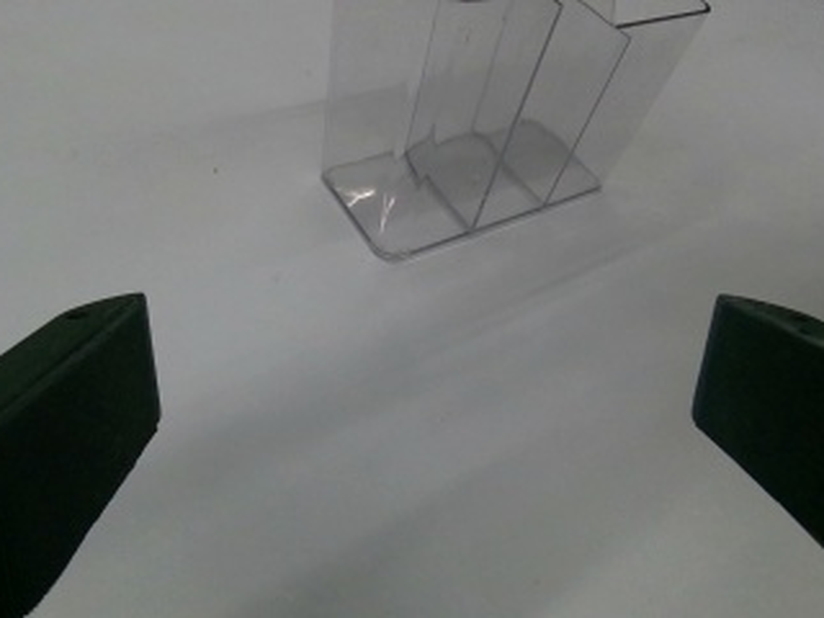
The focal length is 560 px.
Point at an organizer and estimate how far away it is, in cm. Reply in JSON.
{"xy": [493, 93], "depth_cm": 18.1}
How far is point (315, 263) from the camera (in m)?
0.214
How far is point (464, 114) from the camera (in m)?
0.182
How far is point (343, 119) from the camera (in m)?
0.213
